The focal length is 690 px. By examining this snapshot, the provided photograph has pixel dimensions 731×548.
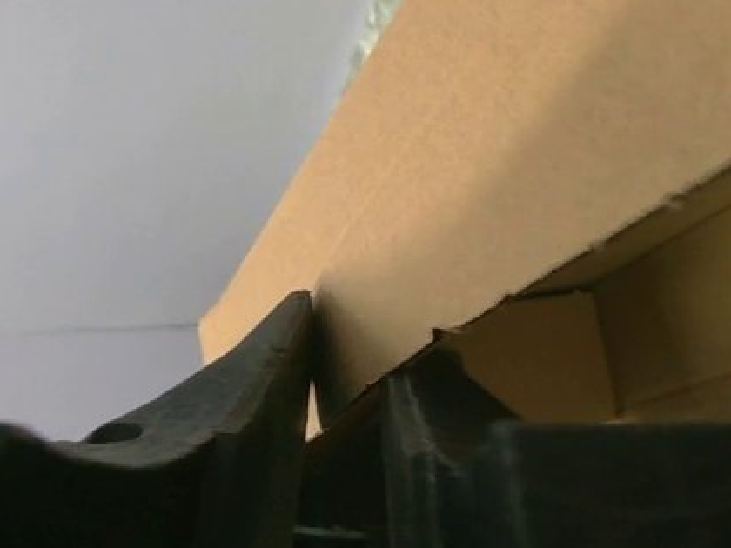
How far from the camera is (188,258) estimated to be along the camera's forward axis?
81.1cm

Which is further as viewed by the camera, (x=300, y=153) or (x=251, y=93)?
(x=300, y=153)

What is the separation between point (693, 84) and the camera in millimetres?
70

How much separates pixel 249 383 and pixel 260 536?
2.2 cm

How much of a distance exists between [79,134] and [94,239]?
151 mm

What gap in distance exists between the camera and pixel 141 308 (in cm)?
86.4

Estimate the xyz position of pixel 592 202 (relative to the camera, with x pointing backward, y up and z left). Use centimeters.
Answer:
(-8.0, 0.8, -2.7)

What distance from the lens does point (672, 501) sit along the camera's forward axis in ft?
0.106

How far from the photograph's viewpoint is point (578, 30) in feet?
0.271

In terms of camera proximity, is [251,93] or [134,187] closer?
[251,93]

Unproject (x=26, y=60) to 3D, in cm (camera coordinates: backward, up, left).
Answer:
(-55.2, 17.7, 28.0)

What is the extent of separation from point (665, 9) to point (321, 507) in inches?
7.46

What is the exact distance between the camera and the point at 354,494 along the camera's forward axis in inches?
9.12

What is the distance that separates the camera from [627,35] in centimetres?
7.6

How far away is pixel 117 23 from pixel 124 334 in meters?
0.431

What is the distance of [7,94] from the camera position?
574mm

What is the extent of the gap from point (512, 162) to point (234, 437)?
0.050 m

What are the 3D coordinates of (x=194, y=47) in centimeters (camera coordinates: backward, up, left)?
(-58.5, 19.7, 15.0)

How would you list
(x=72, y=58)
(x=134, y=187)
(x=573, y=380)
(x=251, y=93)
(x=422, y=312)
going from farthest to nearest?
(x=134, y=187) > (x=251, y=93) > (x=72, y=58) > (x=573, y=380) > (x=422, y=312)

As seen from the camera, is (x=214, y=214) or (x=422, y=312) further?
(x=214, y=214)

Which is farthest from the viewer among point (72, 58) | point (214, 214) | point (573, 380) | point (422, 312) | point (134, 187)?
point (214, 214)

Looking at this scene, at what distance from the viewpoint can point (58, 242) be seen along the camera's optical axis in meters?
0.734

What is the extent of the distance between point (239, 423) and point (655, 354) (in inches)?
9.97
